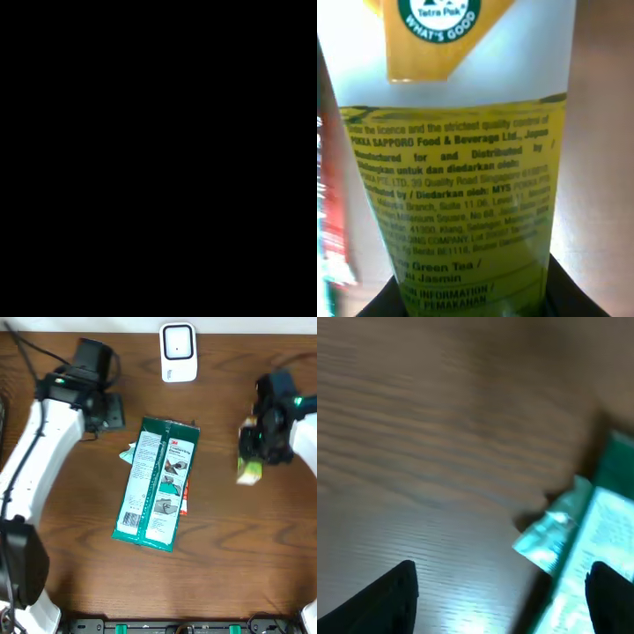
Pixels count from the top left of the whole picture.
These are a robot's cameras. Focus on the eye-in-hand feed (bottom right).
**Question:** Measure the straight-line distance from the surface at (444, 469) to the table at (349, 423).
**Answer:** 8.4 cm

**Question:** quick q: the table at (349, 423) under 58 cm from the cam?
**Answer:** Yes

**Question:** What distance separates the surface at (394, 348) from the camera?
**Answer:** 23.1 cm

